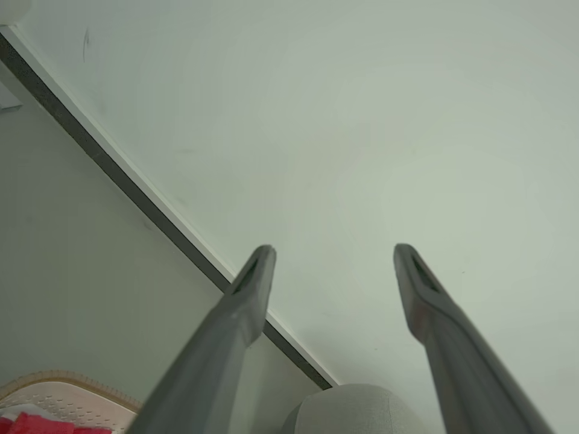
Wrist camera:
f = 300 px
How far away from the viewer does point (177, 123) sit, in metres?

about 0.647m

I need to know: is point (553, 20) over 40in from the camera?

no

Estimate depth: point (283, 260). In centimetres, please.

about 76.9cm

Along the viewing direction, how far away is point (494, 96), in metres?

about 0.528m

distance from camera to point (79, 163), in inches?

about 26.6in

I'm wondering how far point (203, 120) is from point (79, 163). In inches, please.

about 11.3in

